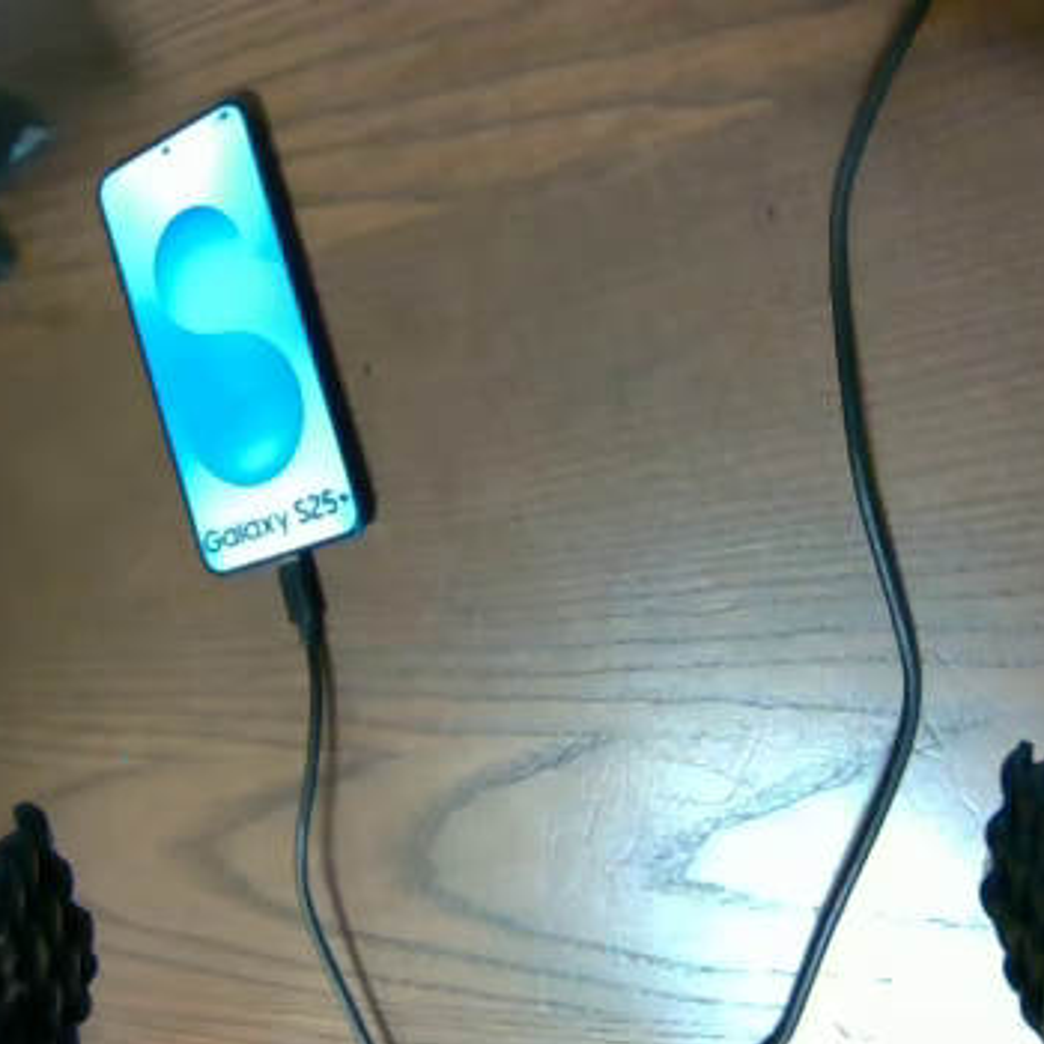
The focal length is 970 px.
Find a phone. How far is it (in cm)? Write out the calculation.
Position in the image: (195, 207)
Edge pixels: (173, 132), (294, 554)
Span in pixels = √((294 - 173)² + (554 - 132)²) = 439 px
Real span ≈ 15.5 cm
Distance from the camera = focal length · real span / span in pixels = 970 · 15.5 / 439 = 34.2 cm
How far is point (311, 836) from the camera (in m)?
0.36
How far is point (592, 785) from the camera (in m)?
0.32
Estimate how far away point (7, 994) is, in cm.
8.6
